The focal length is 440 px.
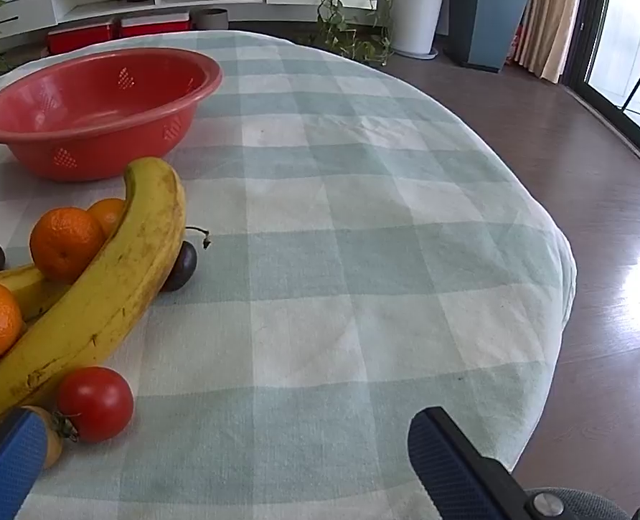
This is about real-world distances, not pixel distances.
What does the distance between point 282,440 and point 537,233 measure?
0.235 m

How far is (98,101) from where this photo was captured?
0.355 m

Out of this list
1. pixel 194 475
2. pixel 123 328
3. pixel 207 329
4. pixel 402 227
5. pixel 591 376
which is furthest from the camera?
pixel 591 376

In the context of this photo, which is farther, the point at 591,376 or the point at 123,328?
the point at 591,376

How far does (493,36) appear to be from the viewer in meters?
1.931

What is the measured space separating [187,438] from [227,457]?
0.019m

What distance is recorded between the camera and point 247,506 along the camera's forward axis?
0.148m

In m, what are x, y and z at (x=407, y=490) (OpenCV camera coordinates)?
(0.040, 0.091, 0.160)

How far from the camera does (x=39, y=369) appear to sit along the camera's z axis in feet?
0.487

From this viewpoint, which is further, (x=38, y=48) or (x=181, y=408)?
(x=38, y=48)

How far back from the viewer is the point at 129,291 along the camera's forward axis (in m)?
0.174

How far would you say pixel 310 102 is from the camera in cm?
41.0

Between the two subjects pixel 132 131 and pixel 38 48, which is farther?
pixel 38 48

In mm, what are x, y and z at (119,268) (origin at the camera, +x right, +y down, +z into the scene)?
(-85, 3, 173)

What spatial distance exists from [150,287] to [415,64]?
210.5 centimetres

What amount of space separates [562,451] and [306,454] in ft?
2.655

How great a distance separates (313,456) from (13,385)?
12.9cm

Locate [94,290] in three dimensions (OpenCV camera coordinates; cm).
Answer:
(-9.4, 1.2, 16.6)

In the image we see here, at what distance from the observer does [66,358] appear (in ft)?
0.507

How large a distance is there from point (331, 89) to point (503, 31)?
2019mm

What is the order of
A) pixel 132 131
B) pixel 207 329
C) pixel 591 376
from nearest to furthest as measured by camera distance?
pixel 207 329
pixel 132 131
pixel 591 376

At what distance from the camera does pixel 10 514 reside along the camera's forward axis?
6.6cm

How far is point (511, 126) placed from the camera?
1640 mm
